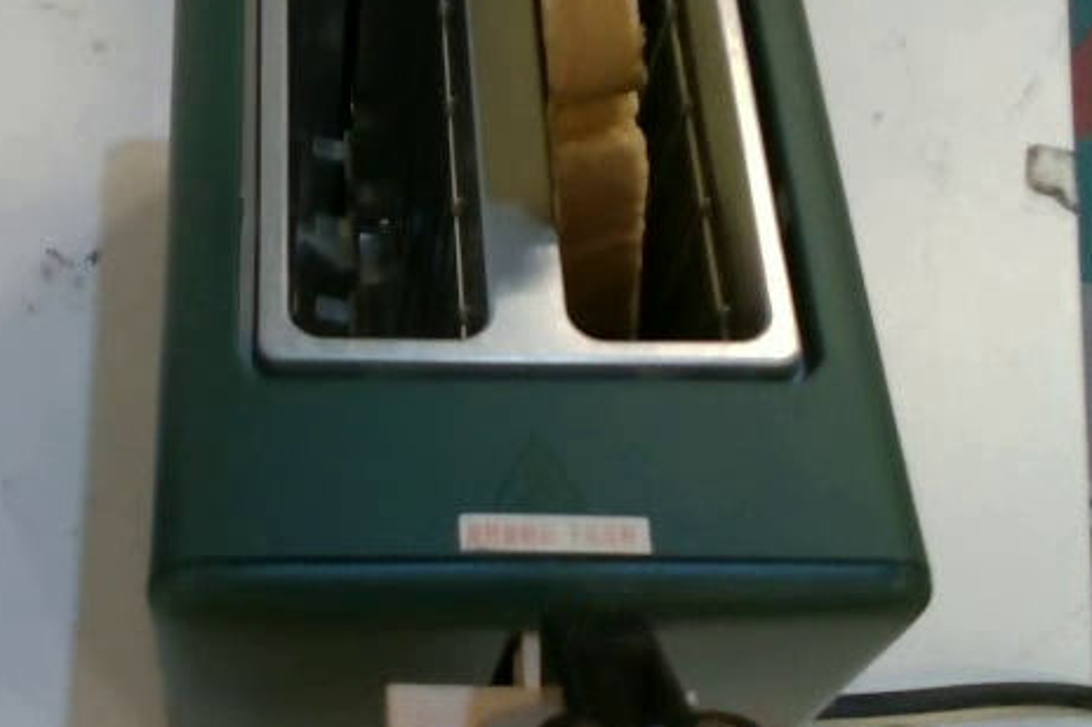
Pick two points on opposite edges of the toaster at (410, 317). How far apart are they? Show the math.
Actual span ≈ 12.2 cm
Edges: (163, 354), (854, 251)
Span in pixels = sqrt((854 - 163)^2 + (354 - 251)^2) = 699 px
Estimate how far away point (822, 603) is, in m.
0.223
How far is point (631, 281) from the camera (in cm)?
25.9
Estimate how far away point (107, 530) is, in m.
0.388
